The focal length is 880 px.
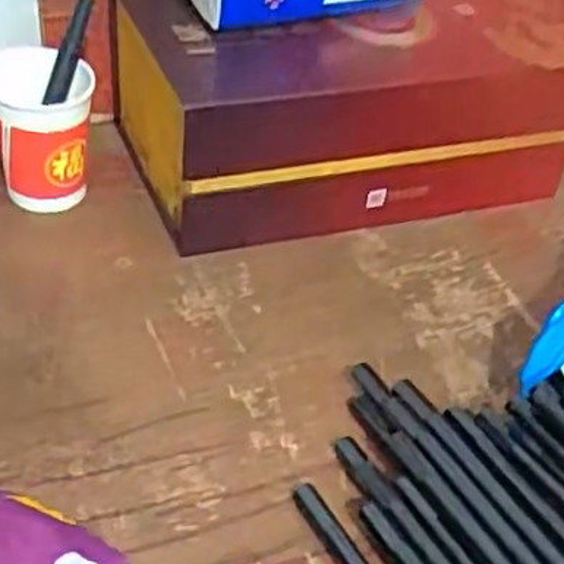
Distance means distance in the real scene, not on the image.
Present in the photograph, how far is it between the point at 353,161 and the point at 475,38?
0.395 ft

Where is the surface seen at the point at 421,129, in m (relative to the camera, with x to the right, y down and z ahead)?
(0.091, -0.098, 0.593)

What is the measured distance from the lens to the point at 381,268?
604 mm

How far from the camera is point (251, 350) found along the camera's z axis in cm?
52.6

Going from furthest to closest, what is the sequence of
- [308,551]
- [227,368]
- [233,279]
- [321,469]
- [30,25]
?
[30,25] > [233,279] > [227,368] > [321,469] > [308,551]

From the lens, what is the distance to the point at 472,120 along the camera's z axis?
60.8 cm

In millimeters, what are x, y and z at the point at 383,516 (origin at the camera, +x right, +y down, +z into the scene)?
(49, 113, 417)

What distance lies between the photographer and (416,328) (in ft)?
1.82

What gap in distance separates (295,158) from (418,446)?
21.0 cm

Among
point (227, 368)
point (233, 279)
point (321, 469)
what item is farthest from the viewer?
point (233, 279)

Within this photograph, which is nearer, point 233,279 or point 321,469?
point 321,469

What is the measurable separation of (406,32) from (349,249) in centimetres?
15.6

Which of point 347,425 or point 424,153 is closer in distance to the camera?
point 347,425

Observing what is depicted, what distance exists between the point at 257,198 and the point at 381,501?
0.23 meters

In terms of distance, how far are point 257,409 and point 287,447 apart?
0.100ft

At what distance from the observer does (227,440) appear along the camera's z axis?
470mm

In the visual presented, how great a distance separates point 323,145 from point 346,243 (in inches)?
3.05

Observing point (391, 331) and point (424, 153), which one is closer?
point (391, 331)

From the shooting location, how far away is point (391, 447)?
17.63 inches

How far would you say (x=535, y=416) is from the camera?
44.8cm

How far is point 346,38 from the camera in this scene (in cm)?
61.5

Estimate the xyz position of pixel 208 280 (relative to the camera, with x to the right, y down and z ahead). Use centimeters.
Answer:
(-4.6, 0.0, 56.3)

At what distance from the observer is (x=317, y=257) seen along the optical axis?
0.60 metres
